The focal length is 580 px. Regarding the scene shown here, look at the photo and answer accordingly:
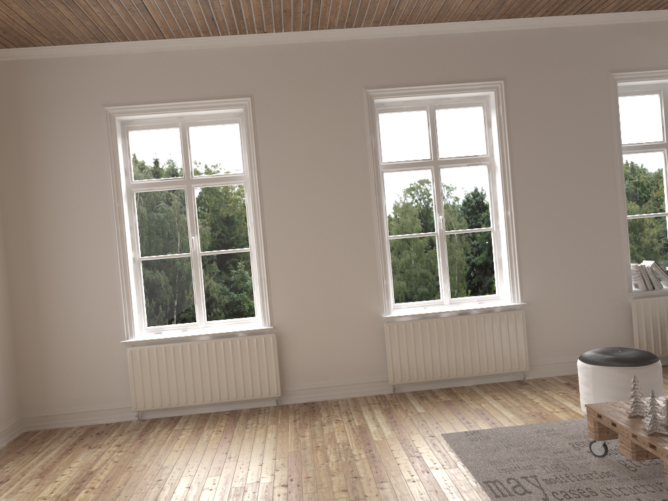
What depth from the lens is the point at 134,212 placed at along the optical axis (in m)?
4.97

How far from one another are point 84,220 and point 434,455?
10.8 feet

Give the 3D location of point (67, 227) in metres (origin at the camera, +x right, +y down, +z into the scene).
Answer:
(-2.19, -0.19, 4.74)

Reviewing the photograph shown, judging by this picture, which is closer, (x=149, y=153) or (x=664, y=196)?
(x=149, y=153)

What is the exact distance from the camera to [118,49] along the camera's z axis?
15.5 feet

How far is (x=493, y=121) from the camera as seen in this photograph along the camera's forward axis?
16.7 ft

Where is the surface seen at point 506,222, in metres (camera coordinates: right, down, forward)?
(1.50, -0.24, 5.04)

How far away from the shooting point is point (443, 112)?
5168mm

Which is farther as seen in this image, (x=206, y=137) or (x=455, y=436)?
(x=206, y=137)

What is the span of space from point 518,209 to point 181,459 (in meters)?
3.35

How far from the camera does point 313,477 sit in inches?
131

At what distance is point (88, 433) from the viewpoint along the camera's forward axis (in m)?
4.53

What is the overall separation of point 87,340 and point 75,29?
2.44m

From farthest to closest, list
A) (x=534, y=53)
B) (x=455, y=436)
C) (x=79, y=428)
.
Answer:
(x=534, y=53) → (x=79, y=428) → (x=455, y=436)

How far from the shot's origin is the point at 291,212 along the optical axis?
487 cm

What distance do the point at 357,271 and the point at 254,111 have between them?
5.25 feet

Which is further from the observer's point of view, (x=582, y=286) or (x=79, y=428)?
(x=582, y=286)

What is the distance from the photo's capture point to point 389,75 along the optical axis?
492 centimetres

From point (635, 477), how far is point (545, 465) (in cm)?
45

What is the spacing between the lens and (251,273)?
5.07 metres

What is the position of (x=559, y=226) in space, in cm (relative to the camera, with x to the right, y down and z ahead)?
(197, -21, 504)

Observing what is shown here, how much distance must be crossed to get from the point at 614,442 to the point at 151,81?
428cm

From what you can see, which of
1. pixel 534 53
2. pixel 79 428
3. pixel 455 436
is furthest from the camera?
pixel 534 53
